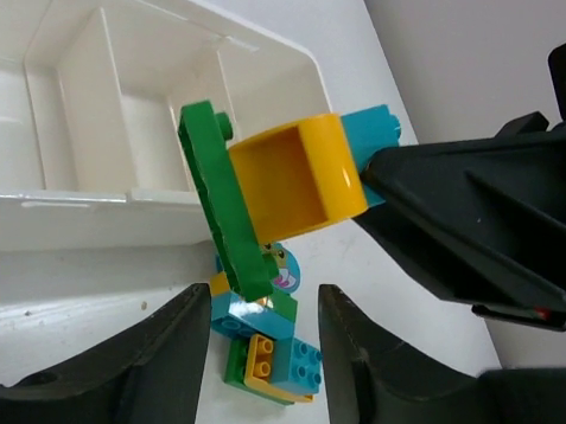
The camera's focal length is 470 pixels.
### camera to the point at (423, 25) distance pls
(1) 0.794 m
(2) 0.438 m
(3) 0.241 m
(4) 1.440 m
(1) 0.794 m

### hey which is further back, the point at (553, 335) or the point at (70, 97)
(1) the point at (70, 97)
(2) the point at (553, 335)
(2) the point at (553, 335)

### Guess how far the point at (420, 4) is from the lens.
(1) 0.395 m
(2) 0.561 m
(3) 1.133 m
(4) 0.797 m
(4) 0.797 m

